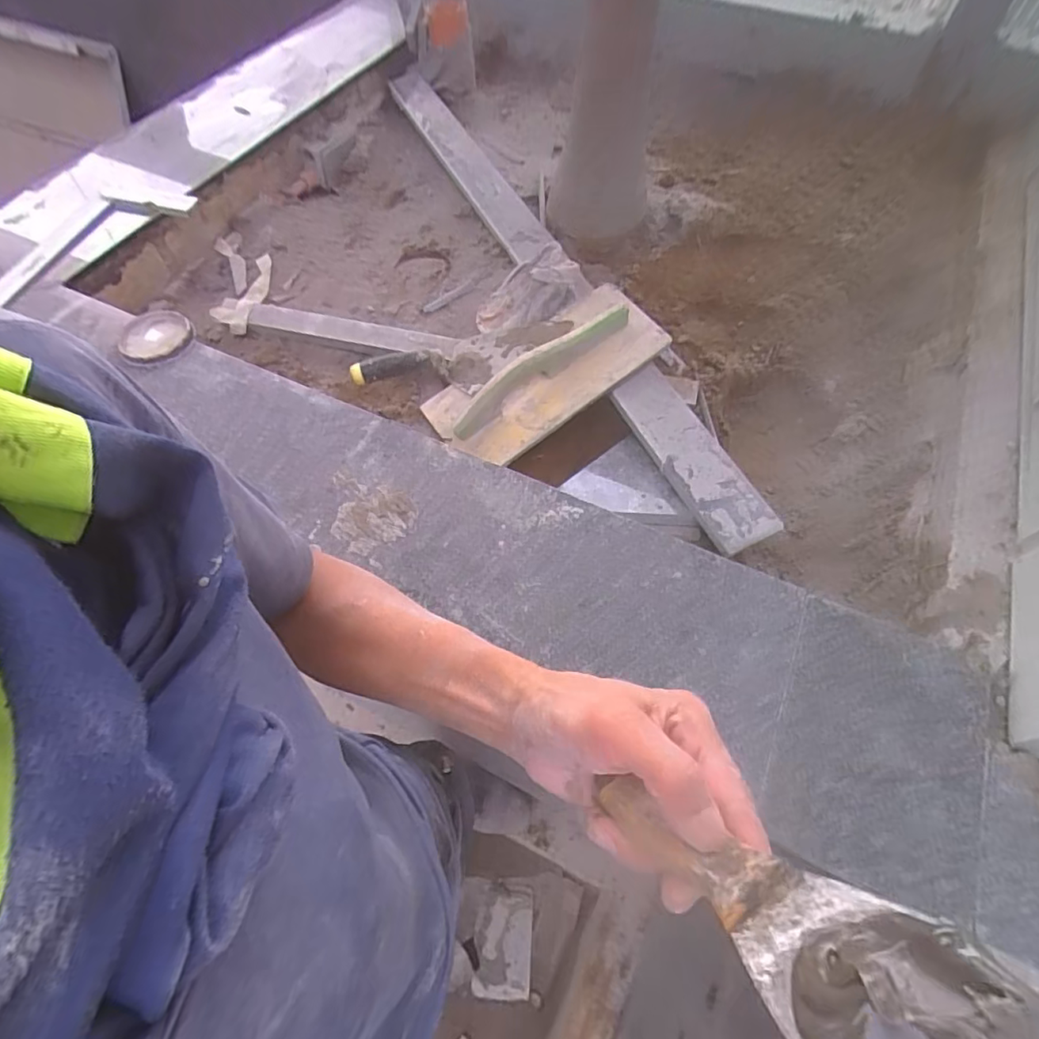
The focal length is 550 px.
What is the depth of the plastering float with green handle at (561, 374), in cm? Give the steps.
Edge pixels: (450, 445), (646, 314)
Physical size: about 31.9 cm
Apparent size = sqrt((646 - 450)^2 + (445 - 314)^2) = 236 px
Distance = focal length * physical size / apparent size = 550 * 31.9 / 236 = 74.3 cm
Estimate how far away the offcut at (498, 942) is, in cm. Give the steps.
Edge pixels: (505, 882), (499, 1002)
Physical size: about 29.2 cm
Apparent size = sqrt((505 - 499)^2 + (1002 - 882)^2) = 120 px
Distance = focal length * physical size / apparent size = 550 * 29.2 / 120 = 133.8 cm
